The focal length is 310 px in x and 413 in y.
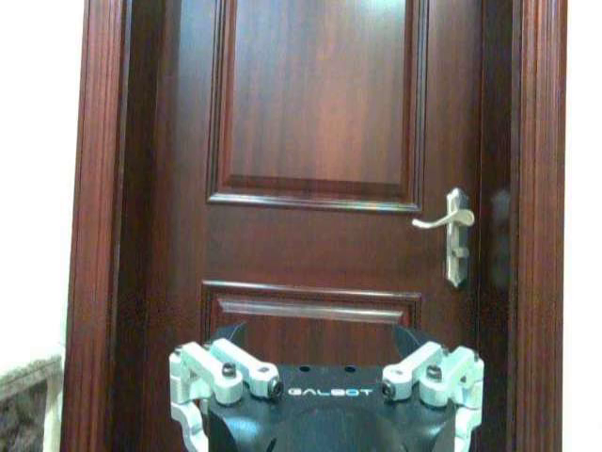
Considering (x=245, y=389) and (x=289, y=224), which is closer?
(x=245, y=389)

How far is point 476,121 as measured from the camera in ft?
1.992

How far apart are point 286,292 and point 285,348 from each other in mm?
84

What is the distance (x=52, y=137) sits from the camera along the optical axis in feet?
1.768

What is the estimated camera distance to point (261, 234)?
615 mm

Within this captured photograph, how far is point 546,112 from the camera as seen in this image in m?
0.495

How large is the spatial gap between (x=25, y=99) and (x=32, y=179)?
111 millimetres

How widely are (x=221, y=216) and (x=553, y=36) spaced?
631 millimetres

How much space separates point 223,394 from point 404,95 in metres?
0.599

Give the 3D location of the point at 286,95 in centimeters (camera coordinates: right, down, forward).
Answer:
(-3.9, -20.8, 62.2)

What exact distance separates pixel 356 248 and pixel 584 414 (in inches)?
16.66

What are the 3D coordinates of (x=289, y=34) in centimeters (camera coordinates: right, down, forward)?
(-3.3, -30.3, 62.4)

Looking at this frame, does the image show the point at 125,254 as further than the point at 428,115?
No

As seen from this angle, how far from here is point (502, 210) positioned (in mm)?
535

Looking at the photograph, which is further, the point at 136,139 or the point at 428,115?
the point at 428,115

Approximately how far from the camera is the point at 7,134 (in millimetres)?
540

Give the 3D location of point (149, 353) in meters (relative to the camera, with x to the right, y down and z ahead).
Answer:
(-0.315, 0.185, 0.610)

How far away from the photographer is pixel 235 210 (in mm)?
618

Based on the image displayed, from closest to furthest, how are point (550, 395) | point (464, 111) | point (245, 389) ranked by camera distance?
1. point (245, 389)
2. point (550, 395)
3. point (464, 111)

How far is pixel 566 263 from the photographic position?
1.654 ft

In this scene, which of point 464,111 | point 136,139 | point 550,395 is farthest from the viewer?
point 464,111

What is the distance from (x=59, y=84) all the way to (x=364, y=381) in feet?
2.208

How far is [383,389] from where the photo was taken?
12.4 cm
